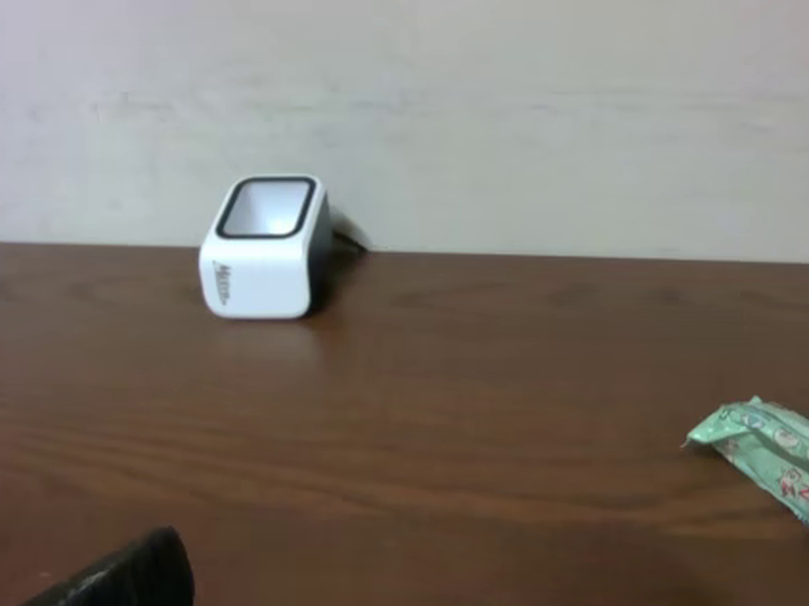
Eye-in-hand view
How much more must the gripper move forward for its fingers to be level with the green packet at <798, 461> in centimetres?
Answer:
17.9
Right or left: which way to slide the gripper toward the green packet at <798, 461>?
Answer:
right
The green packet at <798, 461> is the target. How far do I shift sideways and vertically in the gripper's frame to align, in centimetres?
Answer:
right by 14.9, then down by 10.7
